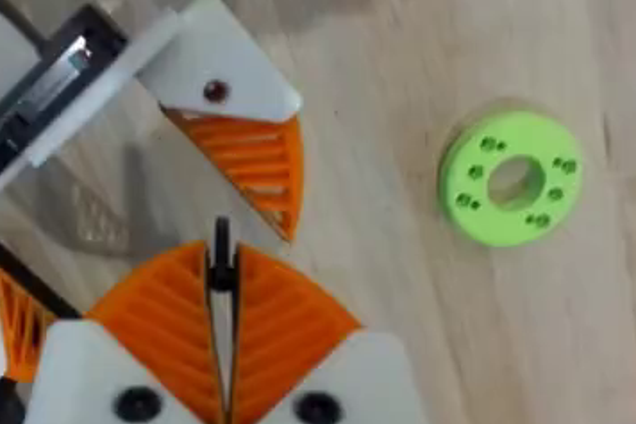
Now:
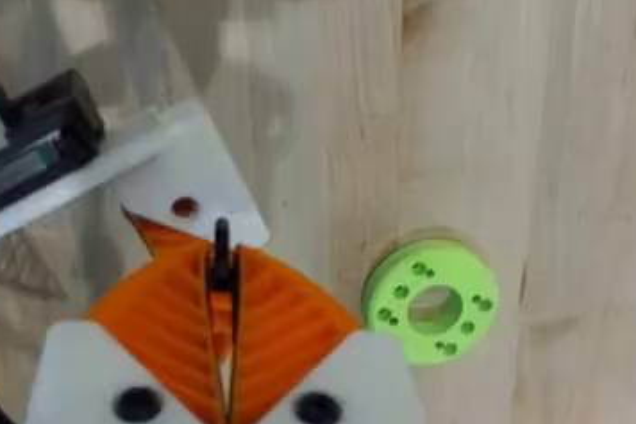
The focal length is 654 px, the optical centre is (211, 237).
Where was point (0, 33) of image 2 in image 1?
[34, 12]
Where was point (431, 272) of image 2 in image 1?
[502, 145]
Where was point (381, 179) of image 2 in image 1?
[428, 63]
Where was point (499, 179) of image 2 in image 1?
[553, 33]
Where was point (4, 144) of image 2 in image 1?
[37, 60]
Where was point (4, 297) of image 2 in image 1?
[95, 263]
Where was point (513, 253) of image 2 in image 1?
[588, 107]
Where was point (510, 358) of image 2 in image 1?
[612, 221]
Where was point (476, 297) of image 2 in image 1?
[557, 161]
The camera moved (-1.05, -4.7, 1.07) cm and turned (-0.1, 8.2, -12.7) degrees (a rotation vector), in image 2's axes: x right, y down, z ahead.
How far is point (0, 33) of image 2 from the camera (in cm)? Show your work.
In image 1: (34, 12)
Lens distortion: small
Without the rotation = (34, 12) rotated by (0.1, -8.2, 12.7) degrees = (-13, -45)
Shift in y = -45 - 33 = -78 px
Pixels from centre = -45 - 237 = -282 px
Depth = (focal length × move down - pixels from centre × move ahead) / shift = (654 × (-4.7) - (-282) × 1.07) / (-78) = (-3073.8 - (-301.74)) / (-78) = -2772.06 / (-78) = 35.5 cm
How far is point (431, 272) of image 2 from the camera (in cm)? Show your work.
In image 1: (502, 145)
Lens distortion: small
Without the rotation = (502, 145) rotated by (0.1, -8.2, 12.7) degrees = (409, 201)
Shift in y = 201 - 272 = -71 px
Pixels from centre = 201 - 237 = -36 px
Depth = (focal length × move down - pixels from centre × move ahead) / shift = (654 × (-4.7) - (-36) × 1.07) / (-71) = (-3073.8 - (-38.52)) / (-71) = -3035.28 / (-71) = 42.8 cm
